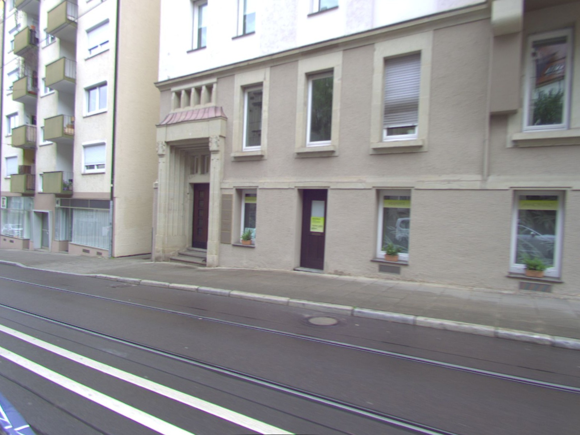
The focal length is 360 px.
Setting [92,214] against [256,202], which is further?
[92,214]

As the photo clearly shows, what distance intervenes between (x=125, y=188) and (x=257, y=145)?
662cm

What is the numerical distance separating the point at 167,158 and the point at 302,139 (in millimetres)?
5505

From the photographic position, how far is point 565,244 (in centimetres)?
729

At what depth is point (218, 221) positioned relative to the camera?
1154 cm

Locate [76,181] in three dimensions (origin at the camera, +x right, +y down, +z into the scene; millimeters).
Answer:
(-10329, -1721, 17187)

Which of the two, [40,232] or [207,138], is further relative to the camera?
[40,232]

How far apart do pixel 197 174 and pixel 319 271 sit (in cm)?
642

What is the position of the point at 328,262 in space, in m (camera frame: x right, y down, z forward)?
(1.00, 1.15, 9.56)

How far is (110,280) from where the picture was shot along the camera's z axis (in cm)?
979

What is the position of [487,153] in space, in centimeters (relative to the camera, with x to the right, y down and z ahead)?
(416, -132, 776)

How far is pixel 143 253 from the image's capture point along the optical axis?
641 inches

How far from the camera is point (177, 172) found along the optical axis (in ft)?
43.1

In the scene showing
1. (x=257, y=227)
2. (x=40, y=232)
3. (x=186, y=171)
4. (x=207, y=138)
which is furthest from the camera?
(x=40, y=232)

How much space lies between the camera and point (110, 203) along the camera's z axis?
595 inches

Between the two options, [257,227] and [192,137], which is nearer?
[257,227]

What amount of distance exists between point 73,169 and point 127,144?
406 centimetres

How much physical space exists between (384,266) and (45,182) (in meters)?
17.4

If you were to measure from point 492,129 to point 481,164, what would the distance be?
0.70 m

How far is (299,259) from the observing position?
1029 cm

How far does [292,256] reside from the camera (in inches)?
398

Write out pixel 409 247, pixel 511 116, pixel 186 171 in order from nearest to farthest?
pixel 511 116, pixel 409 247, pixel 186 171

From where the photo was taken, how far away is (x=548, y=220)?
25.2ft
